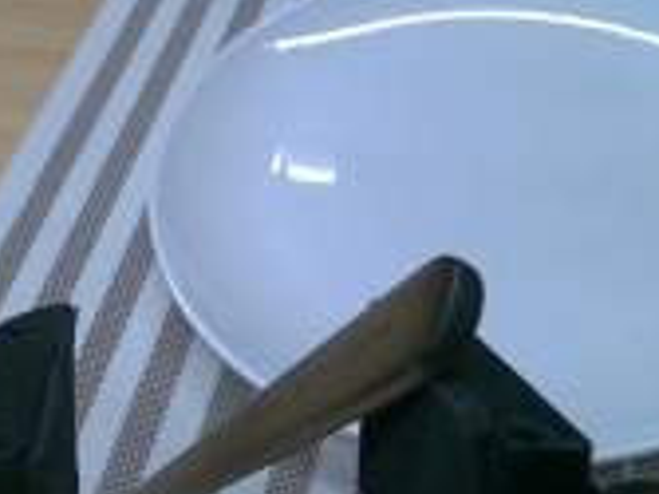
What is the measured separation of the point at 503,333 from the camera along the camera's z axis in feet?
0.82

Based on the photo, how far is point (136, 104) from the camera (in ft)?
1.06

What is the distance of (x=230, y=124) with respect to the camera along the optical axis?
0.29 metres

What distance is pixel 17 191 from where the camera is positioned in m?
0.30

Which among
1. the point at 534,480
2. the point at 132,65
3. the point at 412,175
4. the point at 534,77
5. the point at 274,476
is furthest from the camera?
the point at 132,65

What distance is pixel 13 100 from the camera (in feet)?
1.08

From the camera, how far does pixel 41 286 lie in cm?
27.0

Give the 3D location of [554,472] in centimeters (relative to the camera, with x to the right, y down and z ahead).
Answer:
(1.8, 1.8, 7.3)

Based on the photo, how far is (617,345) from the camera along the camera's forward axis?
9.66 inches

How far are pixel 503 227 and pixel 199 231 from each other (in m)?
0.09

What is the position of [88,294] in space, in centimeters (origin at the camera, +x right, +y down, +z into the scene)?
(-7.7, 1.5, 26.7)

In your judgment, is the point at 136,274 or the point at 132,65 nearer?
the point at 136,274

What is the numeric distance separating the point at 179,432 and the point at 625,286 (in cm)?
13.0

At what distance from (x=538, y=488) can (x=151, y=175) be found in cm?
21.4

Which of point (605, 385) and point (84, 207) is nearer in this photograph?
point (605, 385)

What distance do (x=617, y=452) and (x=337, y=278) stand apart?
91 mm

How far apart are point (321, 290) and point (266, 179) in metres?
0.05

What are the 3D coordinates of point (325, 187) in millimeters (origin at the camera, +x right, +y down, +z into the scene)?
(-3, -19, 286)

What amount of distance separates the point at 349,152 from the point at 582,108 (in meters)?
0.07

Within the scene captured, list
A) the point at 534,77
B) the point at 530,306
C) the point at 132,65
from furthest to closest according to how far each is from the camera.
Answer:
the point at 132,65 → the point at 534,77 → the point at 530,306

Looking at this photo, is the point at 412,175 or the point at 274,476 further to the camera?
the point at 412,175

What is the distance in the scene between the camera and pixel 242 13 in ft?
1.15

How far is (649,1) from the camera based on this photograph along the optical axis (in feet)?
1.02
